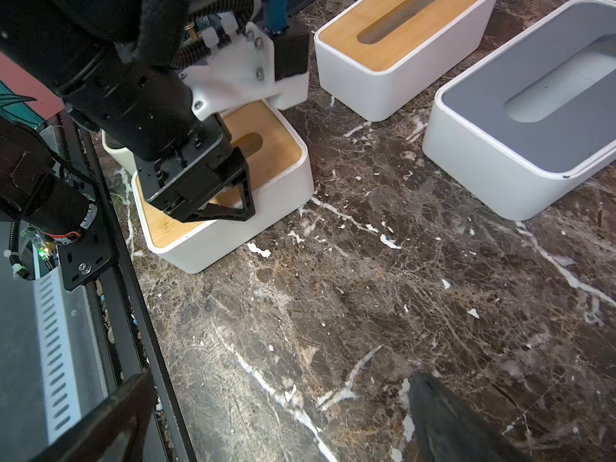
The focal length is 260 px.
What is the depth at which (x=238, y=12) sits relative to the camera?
0.137m

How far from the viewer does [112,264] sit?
30.3 centimetres

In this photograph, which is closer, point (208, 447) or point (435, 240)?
point (208, 447)

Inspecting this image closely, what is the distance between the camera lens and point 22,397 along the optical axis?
247 mm

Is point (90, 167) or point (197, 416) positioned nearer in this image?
point (197, 416)

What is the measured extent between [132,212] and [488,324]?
0.411m

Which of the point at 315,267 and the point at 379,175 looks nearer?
the point at 315,267

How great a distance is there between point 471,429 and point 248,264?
9.16 inches

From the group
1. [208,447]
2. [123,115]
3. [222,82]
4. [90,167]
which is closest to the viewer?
[123,115]

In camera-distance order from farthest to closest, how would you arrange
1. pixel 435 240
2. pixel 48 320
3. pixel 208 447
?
pixel 48 320, pixel 435 240, pixel 208 447

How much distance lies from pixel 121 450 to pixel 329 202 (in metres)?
0.254

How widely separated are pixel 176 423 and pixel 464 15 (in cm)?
47.4

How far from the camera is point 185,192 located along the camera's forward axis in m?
0.158

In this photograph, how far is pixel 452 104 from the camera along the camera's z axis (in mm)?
249

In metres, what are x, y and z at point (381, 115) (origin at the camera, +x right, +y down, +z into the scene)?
(0.085, -0.127, 0.325)

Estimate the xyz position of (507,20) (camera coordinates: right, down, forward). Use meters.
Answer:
(0.250, -0.249, 0.370)

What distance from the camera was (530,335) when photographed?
0.719 feet

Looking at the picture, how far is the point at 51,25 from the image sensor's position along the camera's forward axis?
0.315ft

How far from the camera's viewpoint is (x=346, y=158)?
319mm

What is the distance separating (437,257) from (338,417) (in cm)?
15.5

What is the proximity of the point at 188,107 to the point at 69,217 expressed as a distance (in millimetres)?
279

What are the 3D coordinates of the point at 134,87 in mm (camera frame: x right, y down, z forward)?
(-88, -68, 125)

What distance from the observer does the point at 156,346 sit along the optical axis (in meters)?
0.256
